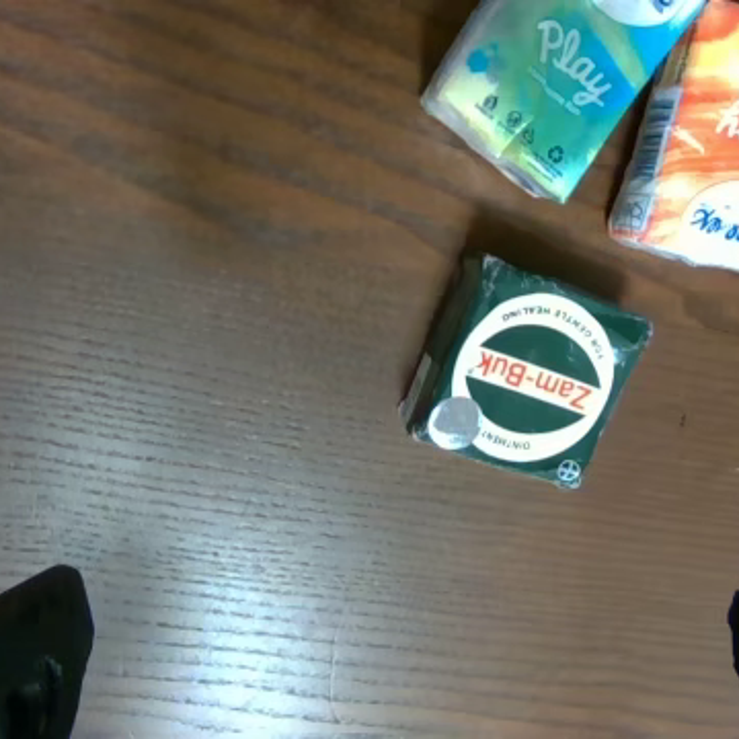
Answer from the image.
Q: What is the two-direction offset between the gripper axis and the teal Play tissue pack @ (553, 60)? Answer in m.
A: 0.041 m to the right, 0.069 m up
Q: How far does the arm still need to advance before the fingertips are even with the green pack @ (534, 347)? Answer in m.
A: about 0.117 m
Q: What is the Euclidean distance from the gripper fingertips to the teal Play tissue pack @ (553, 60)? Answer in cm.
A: about 15.2 cm
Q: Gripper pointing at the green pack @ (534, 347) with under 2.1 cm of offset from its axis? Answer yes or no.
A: no
